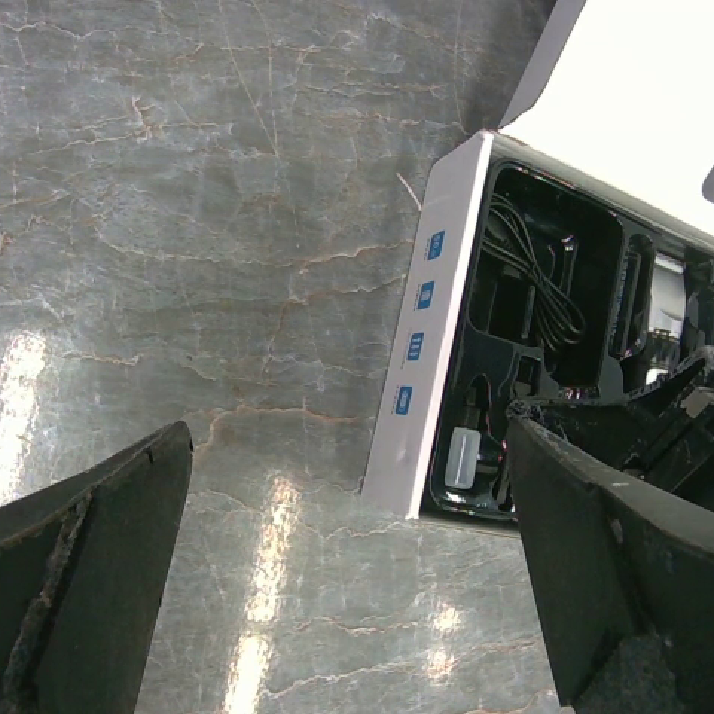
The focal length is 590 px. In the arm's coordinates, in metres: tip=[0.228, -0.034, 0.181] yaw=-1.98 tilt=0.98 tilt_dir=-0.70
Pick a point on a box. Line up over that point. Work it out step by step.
Box: pixel (635, 92)
Where the gripper would land: (226, 408)
Gap right in the image ≈ 0.197 m
Gap up in the image ≈ 0.164 m
Image right, in the arm's axes = (cos(yaw), sin(yaw)) = (cos(-1.98), sin(-1.98)) = (-0.398, -0.917)
Image up, in the arm's axes = (-sin(yaw), cos(yaw)) = (0.917, -0.398)
Move = gap right * image right + gap up * image up = 0.197 * (-0.398, -0.917) + 0.164 * (0.917, -0.398) = (0.072, -0.246) m
New position = tip + move = (0.228, -0.034) + (0.072, -0.246) = (0.300, -0.280) m
Distance to move = sqrt(0.072^2 + (-0.246)^2) = 0.256 m
Lined up already (within 0.02 m)? 0.256 >= 0.02, so no
